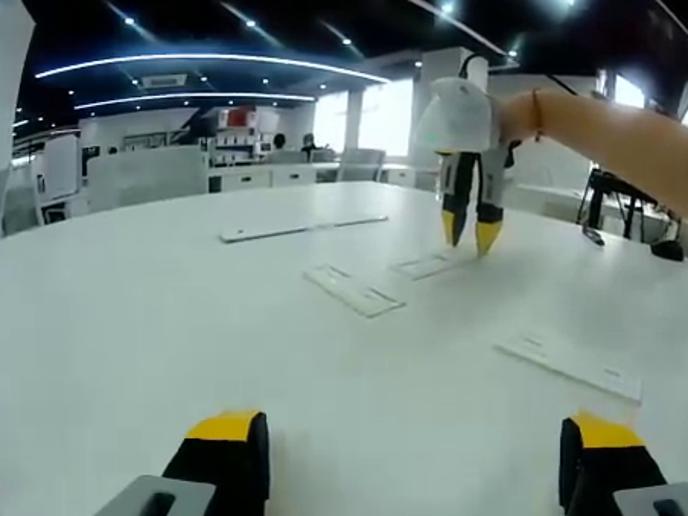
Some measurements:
**What's the as-the-crow-flies distance from the surface at (191, 41) to the surface at (460, 244)? Measure in inches. A rough figure will do. Answer in JSON.**
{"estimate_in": 198}

**What's the as-the-crow-flies distance from the surface at (668, 385) to the surface at (519, 285)? Measure in inches. A rough figure will do. Answer in JSON.**
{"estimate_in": 7}

**What's the as-the-crow-flies distance from the surface at (227, 363) to the surface at (232, 140)? Measure in inches. A rough figure will do. Answer in JSON.**
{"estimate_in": 244}

**what depth is the surface at (191, 41) at
Measure in inches. A rough figure will do. Answer in JSON.**
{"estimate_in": 138}

